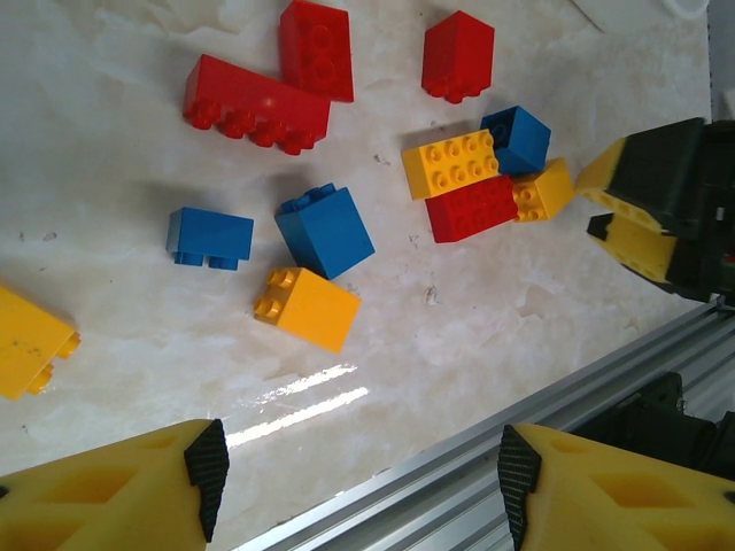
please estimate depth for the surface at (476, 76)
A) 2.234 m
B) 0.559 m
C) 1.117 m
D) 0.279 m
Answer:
D) 0.279 m
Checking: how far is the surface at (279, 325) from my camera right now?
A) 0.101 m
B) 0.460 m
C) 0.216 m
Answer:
C) 0.216 m
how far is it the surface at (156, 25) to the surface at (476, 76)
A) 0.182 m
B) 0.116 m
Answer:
A) 0.182 m
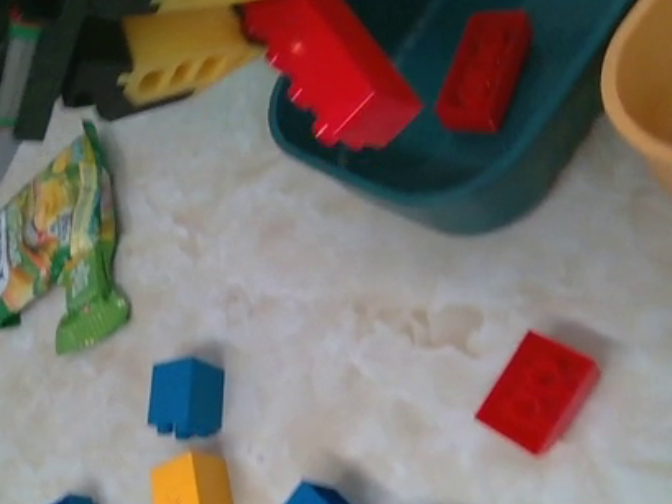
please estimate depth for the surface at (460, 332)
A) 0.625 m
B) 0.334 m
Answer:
B) 0.334 m
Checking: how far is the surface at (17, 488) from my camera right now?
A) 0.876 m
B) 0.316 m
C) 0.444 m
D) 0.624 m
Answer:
C) 0.444 m
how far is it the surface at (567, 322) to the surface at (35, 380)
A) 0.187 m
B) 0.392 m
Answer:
B) 0.392 m
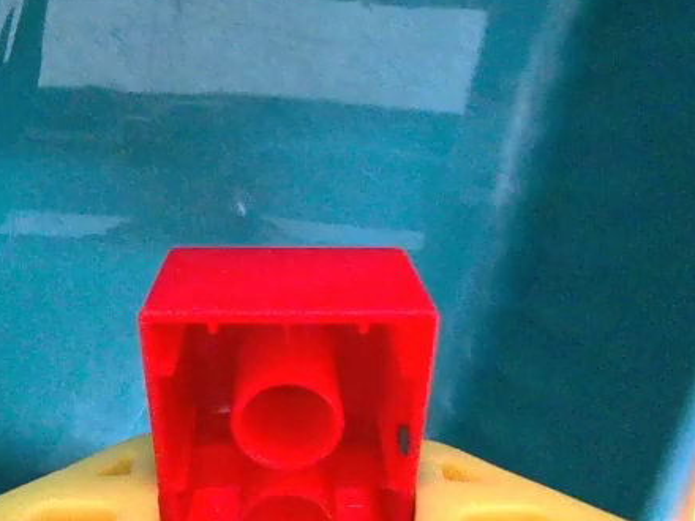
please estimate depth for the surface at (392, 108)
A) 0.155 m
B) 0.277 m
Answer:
A) 0.155 m
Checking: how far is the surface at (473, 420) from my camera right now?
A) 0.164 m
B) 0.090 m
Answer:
A) 0.164 m
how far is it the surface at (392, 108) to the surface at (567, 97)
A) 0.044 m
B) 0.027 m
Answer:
A) 0.044 m
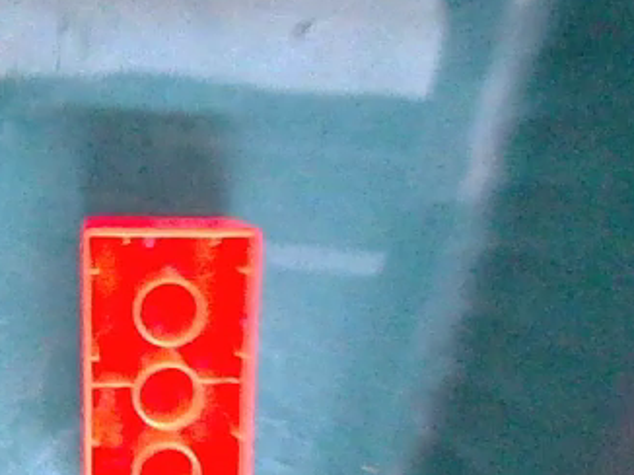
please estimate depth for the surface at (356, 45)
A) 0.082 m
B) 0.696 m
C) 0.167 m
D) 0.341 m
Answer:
C) 0.167 m
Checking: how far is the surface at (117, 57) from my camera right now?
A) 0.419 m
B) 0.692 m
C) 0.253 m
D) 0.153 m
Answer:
D) 0.153 m
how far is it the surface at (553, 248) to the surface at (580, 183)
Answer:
0.014 m.
